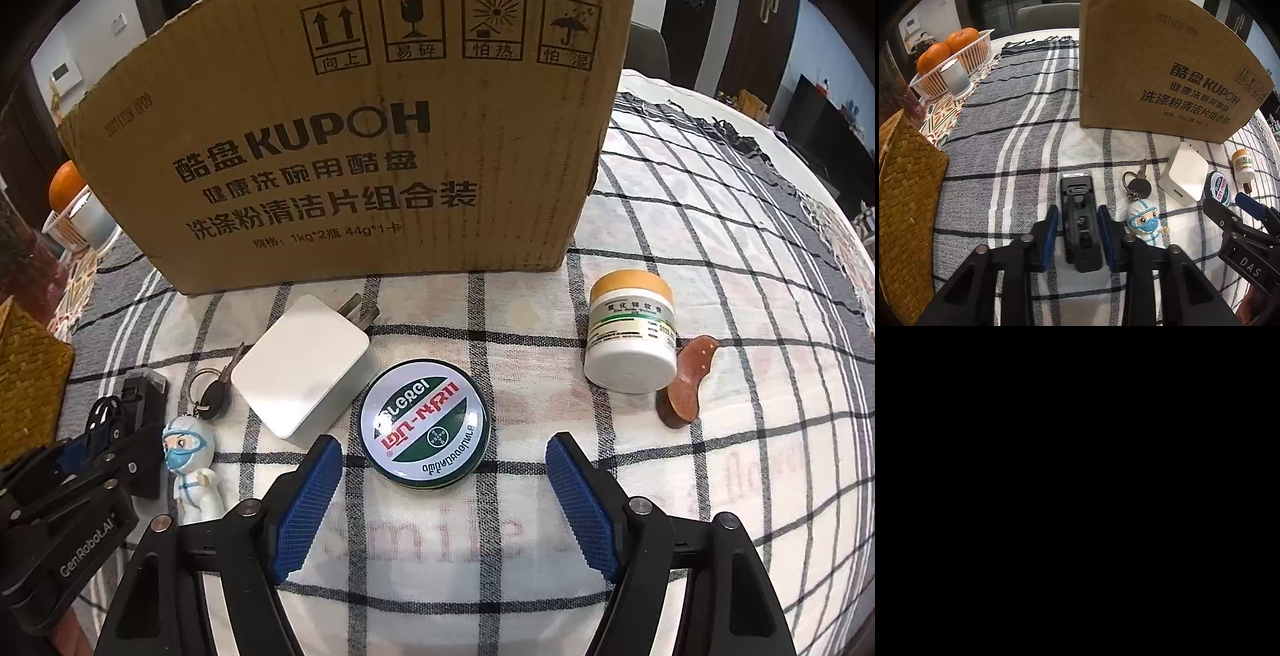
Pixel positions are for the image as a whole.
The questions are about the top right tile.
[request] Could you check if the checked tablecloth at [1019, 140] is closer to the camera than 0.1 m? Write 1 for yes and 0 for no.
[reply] 0
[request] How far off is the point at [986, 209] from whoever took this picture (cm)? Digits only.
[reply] 12.3
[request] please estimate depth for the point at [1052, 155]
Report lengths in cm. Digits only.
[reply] 14.7
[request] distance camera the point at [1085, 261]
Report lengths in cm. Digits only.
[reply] 9.3
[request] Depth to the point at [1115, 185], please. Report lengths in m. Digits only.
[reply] 0.136
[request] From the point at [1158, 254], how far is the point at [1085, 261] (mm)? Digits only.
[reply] 49
